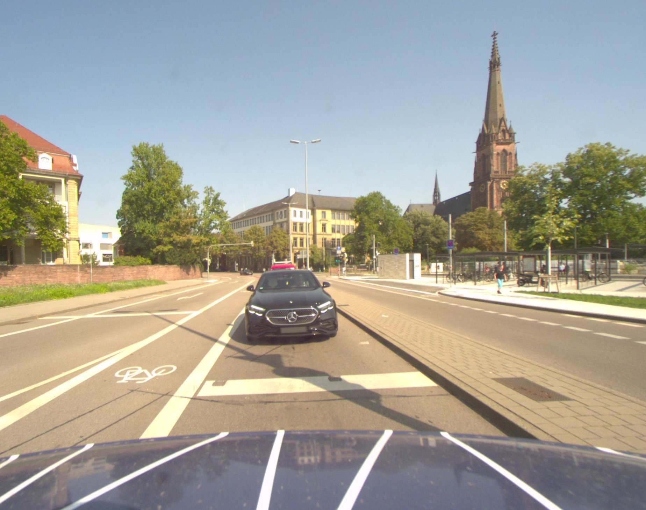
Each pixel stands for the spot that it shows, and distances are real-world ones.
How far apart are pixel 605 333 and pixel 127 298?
67.6 ft

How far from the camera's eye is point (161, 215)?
49893 millimetres

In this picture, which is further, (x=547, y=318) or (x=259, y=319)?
(x=547, y=318)

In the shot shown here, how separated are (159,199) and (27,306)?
1458 inches

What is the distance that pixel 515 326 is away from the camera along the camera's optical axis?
867 centimetres

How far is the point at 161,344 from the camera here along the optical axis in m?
6.86

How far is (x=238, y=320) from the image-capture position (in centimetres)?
973

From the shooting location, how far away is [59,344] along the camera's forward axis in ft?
22.6

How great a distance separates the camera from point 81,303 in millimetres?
14772

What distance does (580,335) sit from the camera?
772 centimetres

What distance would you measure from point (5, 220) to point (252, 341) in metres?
34.0

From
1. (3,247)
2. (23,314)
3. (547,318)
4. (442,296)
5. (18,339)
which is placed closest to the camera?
(18,339)

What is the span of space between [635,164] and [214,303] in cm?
6353

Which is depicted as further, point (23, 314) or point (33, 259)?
point (33, 259)

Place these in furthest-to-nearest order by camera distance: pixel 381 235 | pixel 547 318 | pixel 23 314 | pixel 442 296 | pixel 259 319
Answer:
pixel 381 235 > pixel 442 296 > pixel 23 314 > pixel 547 318 > pixel 259 319

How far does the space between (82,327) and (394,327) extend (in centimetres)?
963

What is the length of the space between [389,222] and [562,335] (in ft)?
245

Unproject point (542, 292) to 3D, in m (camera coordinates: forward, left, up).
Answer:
(19.25, -11.78, -2.16)

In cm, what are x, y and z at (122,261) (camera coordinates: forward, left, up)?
(3631, 2498, -76)

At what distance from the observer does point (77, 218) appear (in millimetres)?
41809

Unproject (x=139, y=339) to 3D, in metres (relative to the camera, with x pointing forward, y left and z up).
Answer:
(7.28, 4.62, -2.10)

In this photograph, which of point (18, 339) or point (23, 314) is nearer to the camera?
point (18, 339)

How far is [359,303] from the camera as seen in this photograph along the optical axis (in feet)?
41.3
